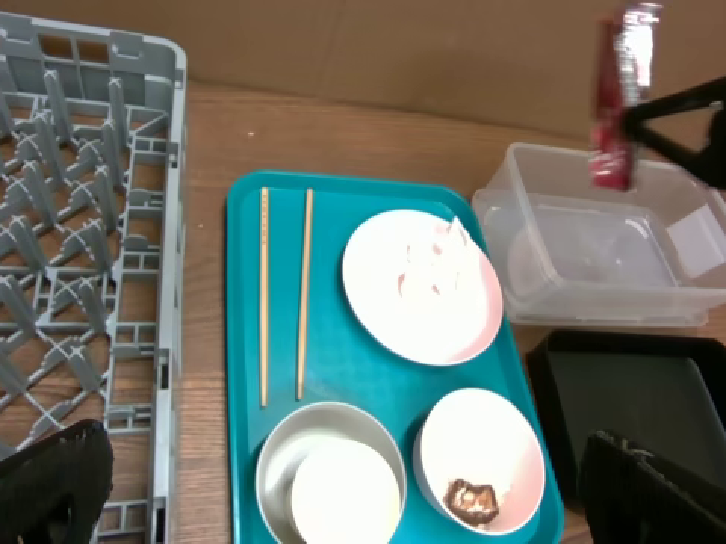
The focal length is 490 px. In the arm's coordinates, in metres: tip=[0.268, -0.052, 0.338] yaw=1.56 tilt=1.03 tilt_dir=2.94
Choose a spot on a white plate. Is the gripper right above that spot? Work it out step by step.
White plate: at (439, 333)
Spot straight below the gripper: (210, 533)
Offset right in the picture ≈ 0.209 m
Offset up in the picture ≈ 0.193 m
Picture right, in the arm's axes = (cos(yaw), sin(yaw)) = (cos(1.56), sin(1.56)) = (0.011, 1.000)
Picture up, in the arm's axes = (-sin(yaw), cos(yaw)) = (-1.000, 0.011)
Move = offset right × picture right + offset up × picture up = 0.209 × (0.011, 1.000) + 0.193 × (-1.000, 0.011) = (-0.191, 0.211) m
Goal = tip + move = (0.268, -0.052) + (-0.191, 0.211) = (0.077, 0.159) m
Distance to move = √((-0.191)² + 0.211²) = 0.285 m
Lined up (within 0.02 m)? 0.285 ≥ 0.02, so no
